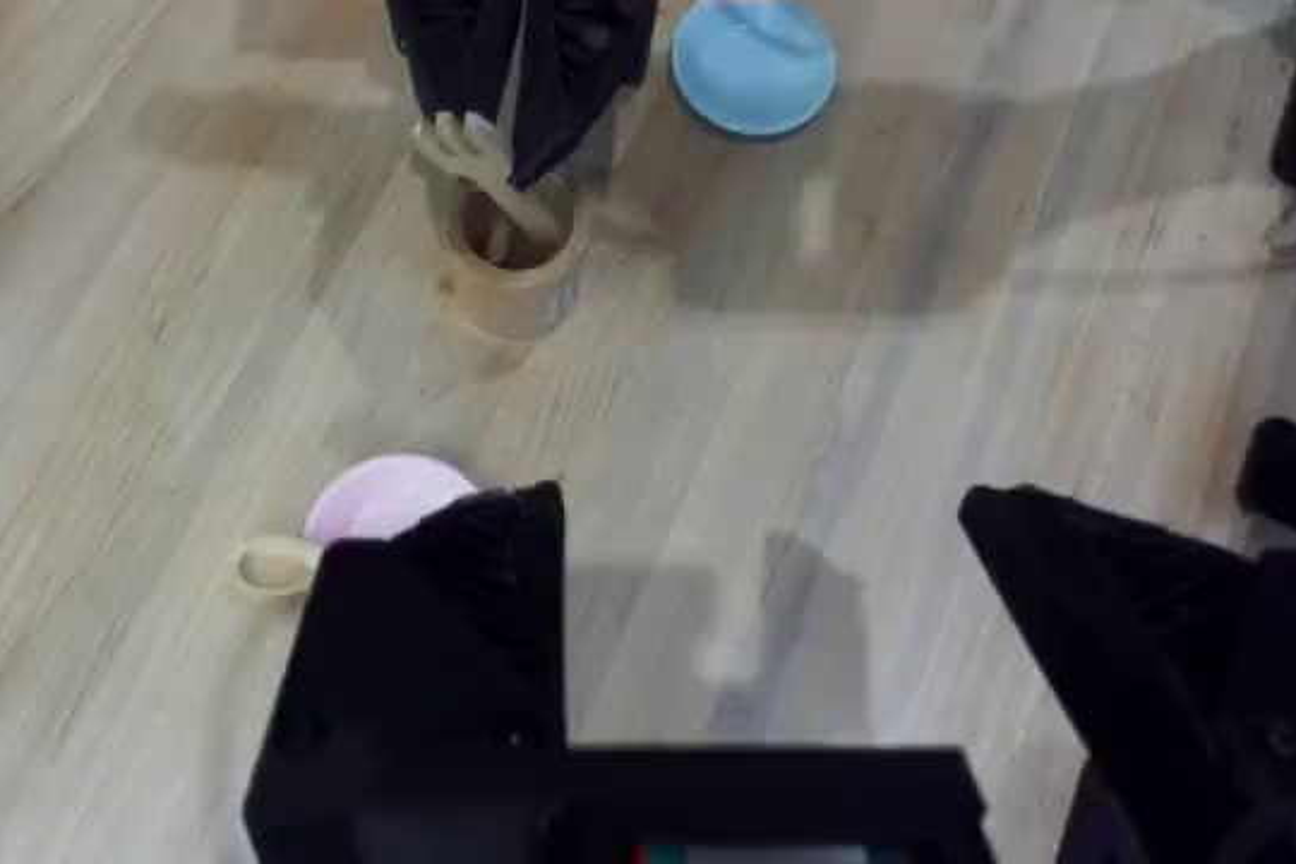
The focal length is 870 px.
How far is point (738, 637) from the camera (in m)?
0.366
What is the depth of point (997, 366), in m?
0.401
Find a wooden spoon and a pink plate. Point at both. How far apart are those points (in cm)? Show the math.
Wooden spoon: pixel (279, 570), depth ≈ 34.4 cm
Pink plate: pixel (385, 502), depth ≈ 36.2 cm
Offset in the image plane ≈ 4.5 cm
Depth offset = 36.2 − 34.4 = 1.8 cm
Straight-line distance = √(offset in the image plane² + depth offset²) = √(4.5² + 1.8²) = 4.8 cm
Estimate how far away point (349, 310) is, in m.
0.386
